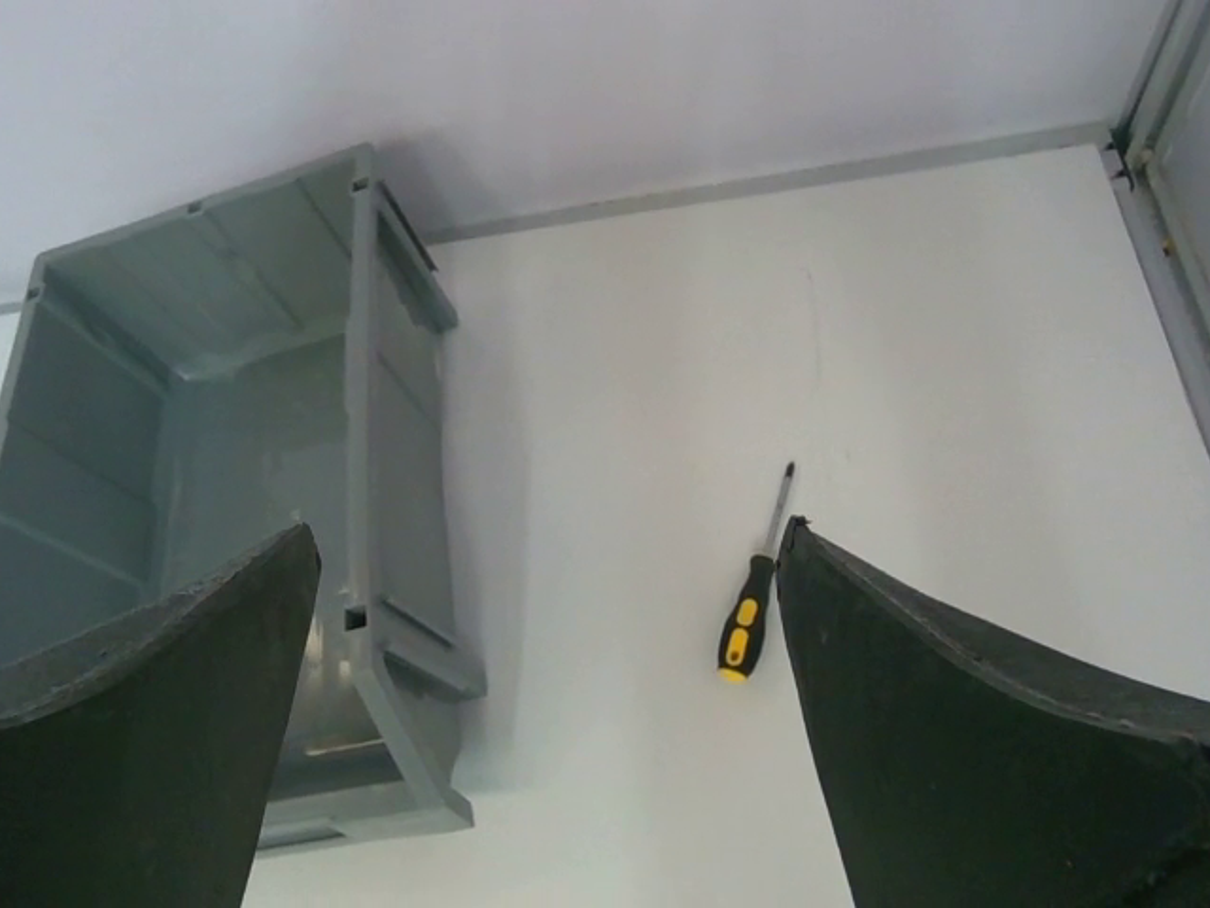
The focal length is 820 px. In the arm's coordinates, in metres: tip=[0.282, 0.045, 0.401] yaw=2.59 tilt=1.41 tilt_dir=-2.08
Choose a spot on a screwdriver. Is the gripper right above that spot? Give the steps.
Screwdriver: at (749, 615)
Where the gripper would land: (737, 796)
Error right in the picture ≈ 0.020 m
Error up in the picture ≈ 0.101 m
Picture right, in the arm's axes = (cos(yaw), sin(yaw)) = (cos(2.59), sin(2.59)) = (-0.852, 0.524)
Picture up, in the arm's axes = (-sin(yaw), cos(yaw)) = (-0.524, -0.852)
Move = error right × picture right + error up × picture up = 0.020 × (-0.852, 0.524) + 0.101 × (-0.524, -0.852) = (-0.070, -0.076) m
Goal = tip + move = (0.282, 0.045) + (-0.070, -0.076) = (0.212, -0.031) m
Distance to move = √((-0.070)² + (-0.076)²) = 0.103 m
Lined up (within 0.02 m)? 0.103 ≥ 0.02, so no
